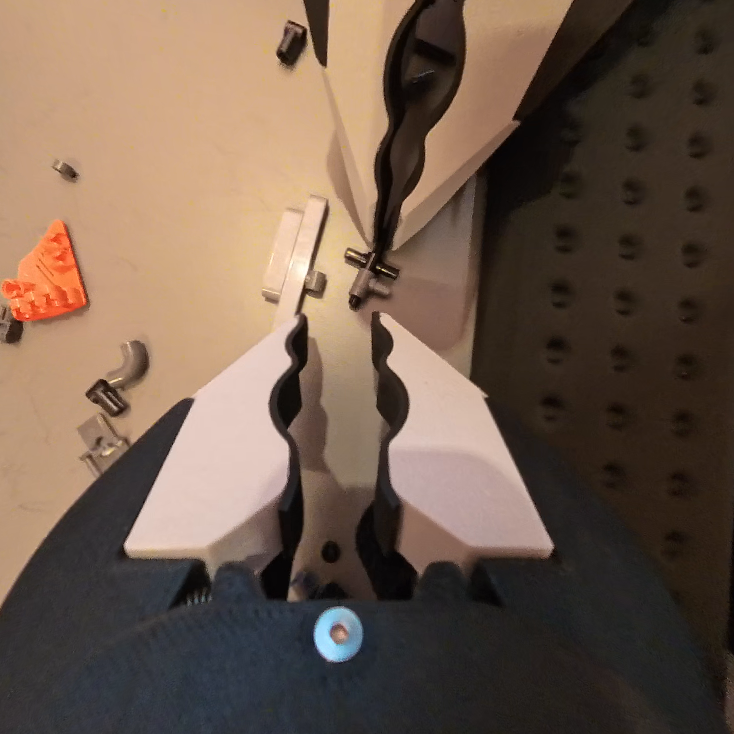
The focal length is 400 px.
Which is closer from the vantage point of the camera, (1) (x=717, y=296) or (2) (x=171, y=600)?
(2) (x=171, y=600)

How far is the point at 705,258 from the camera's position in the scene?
0.160m

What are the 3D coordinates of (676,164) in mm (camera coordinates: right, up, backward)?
(119, 79, -161)

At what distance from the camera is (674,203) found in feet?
0.527

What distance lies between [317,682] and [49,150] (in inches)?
8.78

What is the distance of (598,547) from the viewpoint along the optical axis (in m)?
0.066

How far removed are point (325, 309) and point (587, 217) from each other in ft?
0.359

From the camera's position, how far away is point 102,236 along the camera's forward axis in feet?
0.538

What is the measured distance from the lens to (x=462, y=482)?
0.247 ft

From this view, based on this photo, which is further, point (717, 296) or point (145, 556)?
point (717, 296)

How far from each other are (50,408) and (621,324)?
0.234m

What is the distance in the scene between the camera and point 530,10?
0.323 feet

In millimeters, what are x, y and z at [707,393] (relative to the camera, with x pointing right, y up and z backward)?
(125, -10, -158)

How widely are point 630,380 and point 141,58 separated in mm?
247

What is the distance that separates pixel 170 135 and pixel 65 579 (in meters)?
0.180

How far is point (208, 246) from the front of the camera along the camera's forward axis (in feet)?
0.549

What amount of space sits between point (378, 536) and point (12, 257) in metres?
0.195

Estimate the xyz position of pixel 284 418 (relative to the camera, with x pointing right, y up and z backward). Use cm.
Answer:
(-2.2, -1.3, -10.2)

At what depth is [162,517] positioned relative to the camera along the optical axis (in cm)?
6.5

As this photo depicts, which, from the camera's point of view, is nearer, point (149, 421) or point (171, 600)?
point (171, 600)

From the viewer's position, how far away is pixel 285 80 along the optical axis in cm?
17.3
